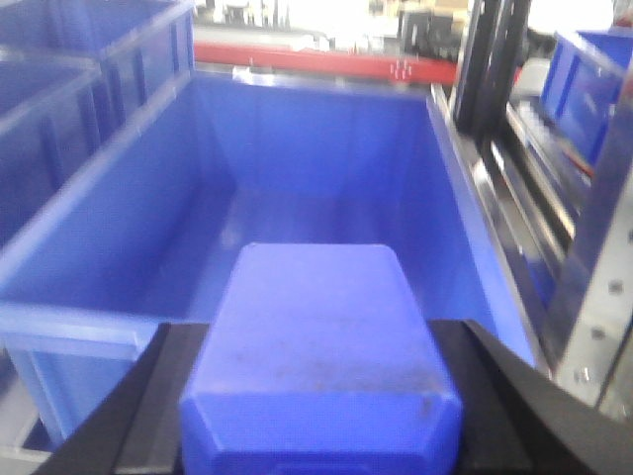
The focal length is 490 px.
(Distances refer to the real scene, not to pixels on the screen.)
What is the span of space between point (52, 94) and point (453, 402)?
2.089 feet

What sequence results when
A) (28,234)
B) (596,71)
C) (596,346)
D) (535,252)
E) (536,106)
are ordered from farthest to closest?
1. (536,106)
2. (596,71)
3. (535,252)
4. (596,346)
5. (28,234)

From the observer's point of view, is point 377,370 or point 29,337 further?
point 29,337

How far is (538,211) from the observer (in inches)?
30.86

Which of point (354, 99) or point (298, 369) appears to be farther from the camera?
point (354, 99)

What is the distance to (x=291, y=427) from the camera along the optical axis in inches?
2.52

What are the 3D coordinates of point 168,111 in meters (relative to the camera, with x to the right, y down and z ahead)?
(-0.178, -0.134, 0.597)

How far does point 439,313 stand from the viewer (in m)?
0.46

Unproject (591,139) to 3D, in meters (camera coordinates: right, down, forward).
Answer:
(0.503, -0.150, 0.901)

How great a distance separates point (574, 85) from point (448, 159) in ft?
1.99

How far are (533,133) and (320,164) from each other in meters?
0.52

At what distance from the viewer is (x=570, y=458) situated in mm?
63

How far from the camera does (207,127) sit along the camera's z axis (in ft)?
2.31

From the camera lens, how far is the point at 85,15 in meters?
1.06

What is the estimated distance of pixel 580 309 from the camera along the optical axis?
44.8cm

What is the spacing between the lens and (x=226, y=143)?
72.2 centimetres

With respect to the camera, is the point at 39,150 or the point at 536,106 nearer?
the point at 39,150

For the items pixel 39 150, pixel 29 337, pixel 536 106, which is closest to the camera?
pixel 29 337

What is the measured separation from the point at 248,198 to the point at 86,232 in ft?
1.07

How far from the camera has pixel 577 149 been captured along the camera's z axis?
3.120 ft

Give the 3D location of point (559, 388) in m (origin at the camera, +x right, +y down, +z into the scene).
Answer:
(0.041, 0.028, 0.083)

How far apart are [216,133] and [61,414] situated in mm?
444

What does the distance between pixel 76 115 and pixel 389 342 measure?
662mm
